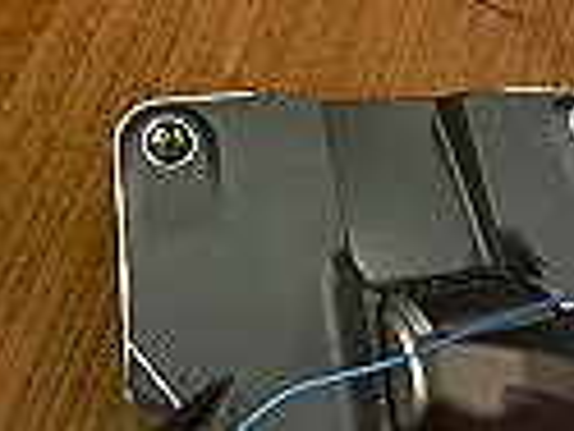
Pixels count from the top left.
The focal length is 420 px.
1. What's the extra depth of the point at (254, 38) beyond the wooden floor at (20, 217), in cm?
10.7
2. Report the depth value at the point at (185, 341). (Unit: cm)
40.0
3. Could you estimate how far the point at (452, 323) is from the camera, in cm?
35.0
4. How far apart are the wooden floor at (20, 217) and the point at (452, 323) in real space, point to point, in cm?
65.1
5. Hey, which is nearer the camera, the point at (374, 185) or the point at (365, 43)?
point at (374, 185)
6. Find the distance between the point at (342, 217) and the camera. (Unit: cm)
45.0
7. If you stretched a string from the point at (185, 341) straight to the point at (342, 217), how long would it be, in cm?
20.2
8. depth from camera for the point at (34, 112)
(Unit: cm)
69.0
